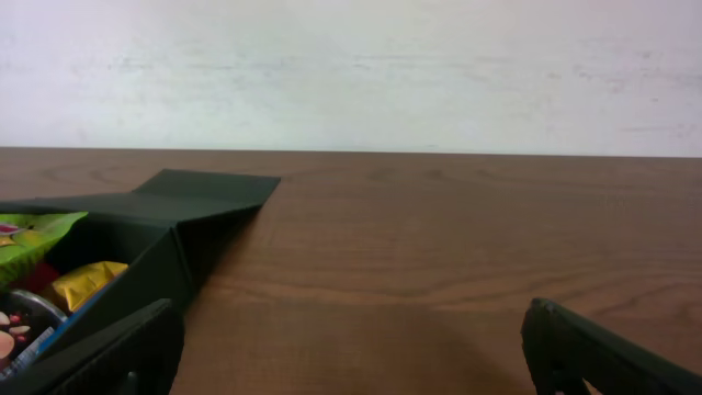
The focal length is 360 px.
<question>For someone facing the lens head-on, which arm, right or left, could reach the gummy bag at (x=30, y=232) without crossing their body?</question>
<answer>right</answer>
<question>Which vertical edge of the picture, right or left, is furthest from the box at (x=159, y=228)?</question>
<answer>right</answer>
